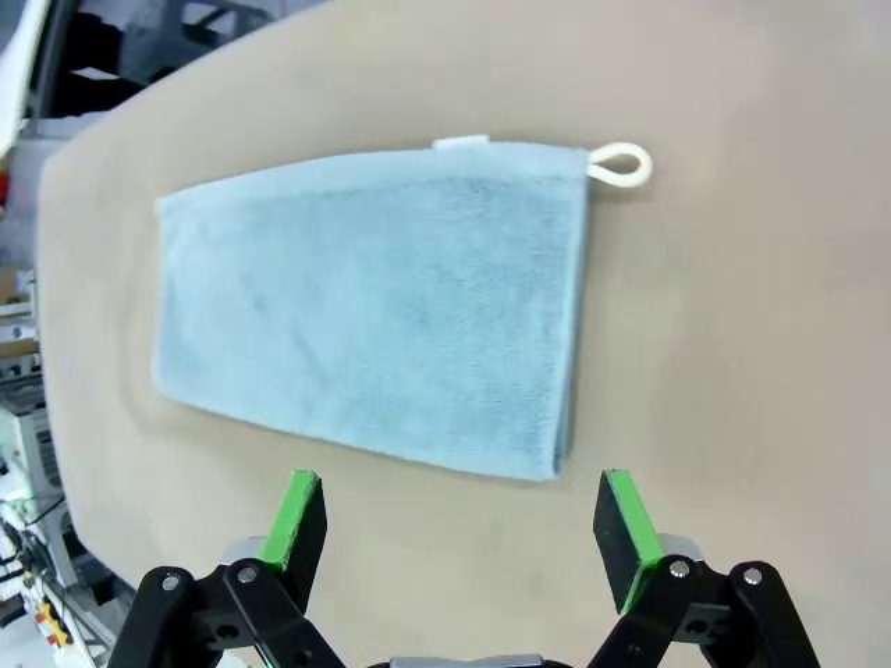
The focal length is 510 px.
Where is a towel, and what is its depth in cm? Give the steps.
Location: (379, 302)
Edges: (350, 444), (377, 153)
Size in the image = sqrt((377 - 350)^2 + (444 - 153)^2) = 292 px
Physical size: about 18.4 cm
Distance from the camera = focal length * physical size / size in the image = 510 * 18.4 / 292 = 32.1 cm
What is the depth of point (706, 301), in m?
0.22
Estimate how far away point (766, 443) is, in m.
0.21
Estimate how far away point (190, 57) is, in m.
1.26
